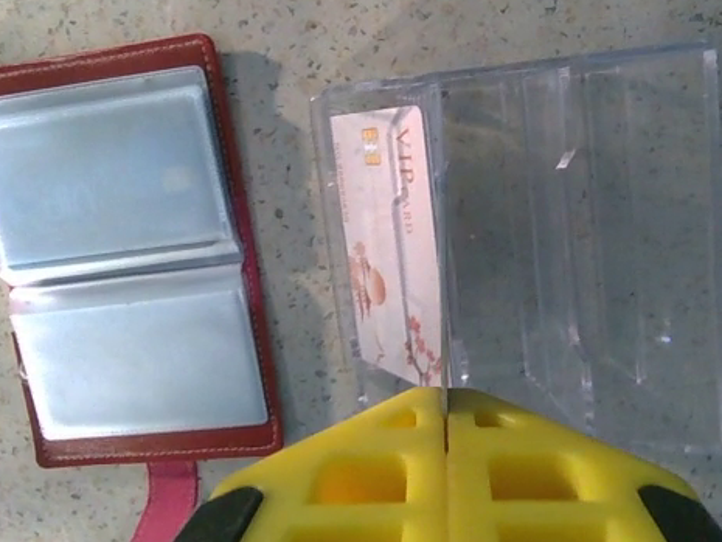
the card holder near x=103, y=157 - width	10 cm.
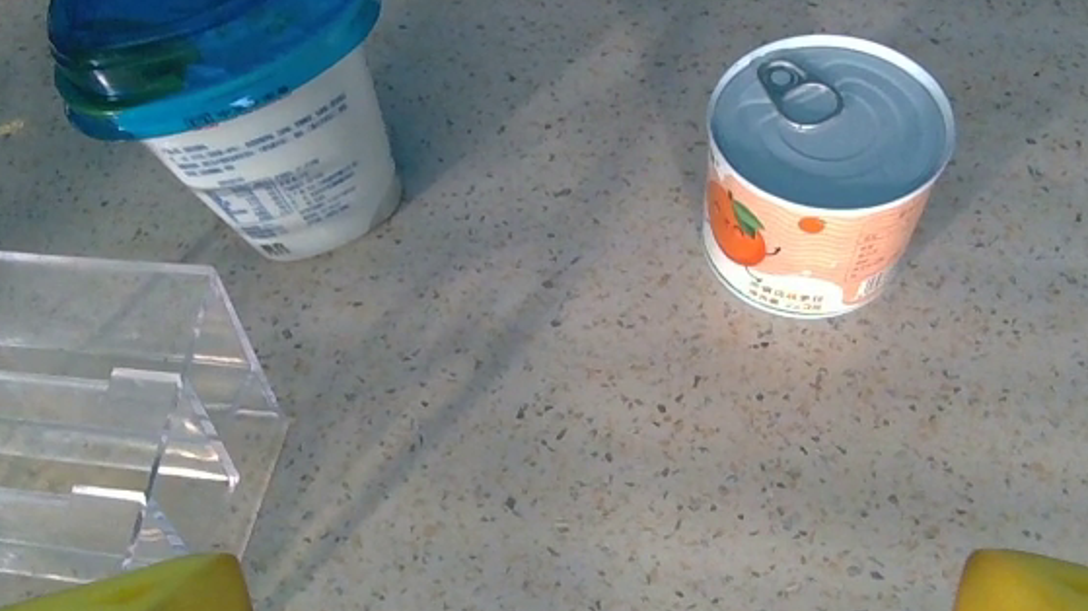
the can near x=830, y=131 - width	7 cm.
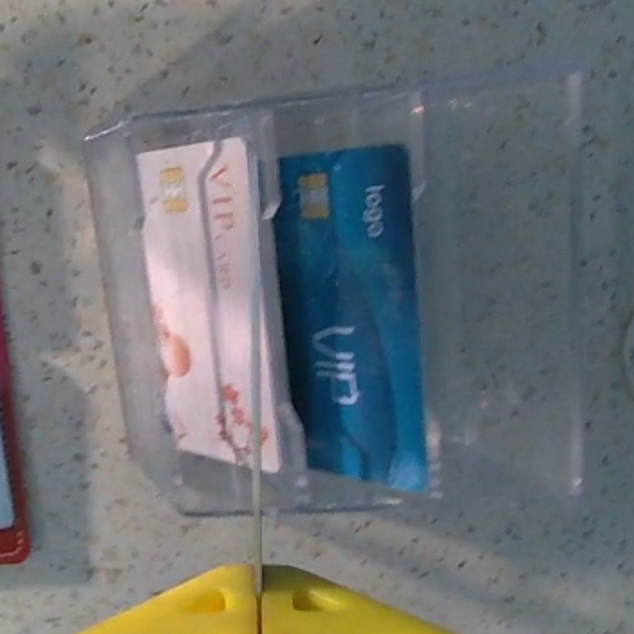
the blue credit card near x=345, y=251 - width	3 cm.
